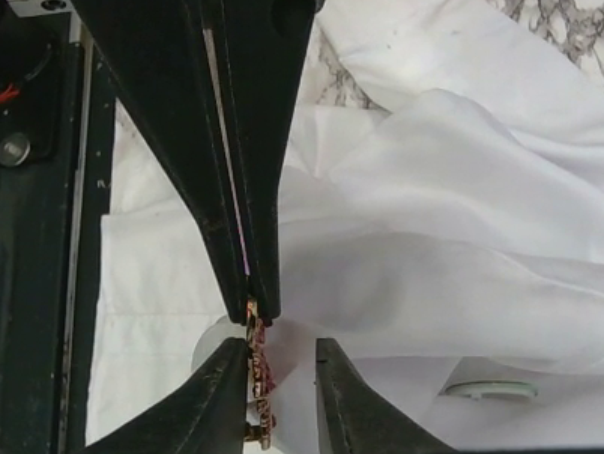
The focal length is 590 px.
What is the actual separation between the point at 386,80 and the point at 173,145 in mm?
329

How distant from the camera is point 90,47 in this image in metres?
0.522

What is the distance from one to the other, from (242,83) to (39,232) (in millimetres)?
401

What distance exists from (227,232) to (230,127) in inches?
0.96

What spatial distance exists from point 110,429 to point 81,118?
0.837ft

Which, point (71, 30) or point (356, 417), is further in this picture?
point (71, 30)

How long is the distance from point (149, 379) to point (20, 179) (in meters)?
0.207

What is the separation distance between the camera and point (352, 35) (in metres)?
0.444

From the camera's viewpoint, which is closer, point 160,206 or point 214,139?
point 214,139

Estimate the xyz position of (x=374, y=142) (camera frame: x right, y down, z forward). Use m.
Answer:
(0.039, -0.046, 0.325)

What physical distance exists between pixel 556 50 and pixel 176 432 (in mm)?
400

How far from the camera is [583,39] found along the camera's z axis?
404 millimetres

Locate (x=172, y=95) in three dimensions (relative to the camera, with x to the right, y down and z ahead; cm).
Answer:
(-2.3, -2.3, 10.7)

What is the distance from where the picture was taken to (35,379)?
0.419 metres

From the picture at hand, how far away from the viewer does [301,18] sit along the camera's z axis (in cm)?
10.4

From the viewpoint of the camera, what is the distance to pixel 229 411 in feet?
0.370

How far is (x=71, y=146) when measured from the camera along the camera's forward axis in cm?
48.0

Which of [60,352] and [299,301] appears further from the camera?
[60,352]

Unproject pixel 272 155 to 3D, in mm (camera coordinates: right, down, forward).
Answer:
(-6, -14, 121)

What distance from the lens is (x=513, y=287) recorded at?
186 mm

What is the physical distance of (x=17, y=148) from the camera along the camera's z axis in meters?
0.486

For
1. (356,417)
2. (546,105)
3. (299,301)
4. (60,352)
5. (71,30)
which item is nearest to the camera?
(356,417)

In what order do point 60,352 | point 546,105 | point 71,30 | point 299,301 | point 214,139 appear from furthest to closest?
point 71,30 → point 60,352 → point 546,105 → point 299,301 → point 214,139
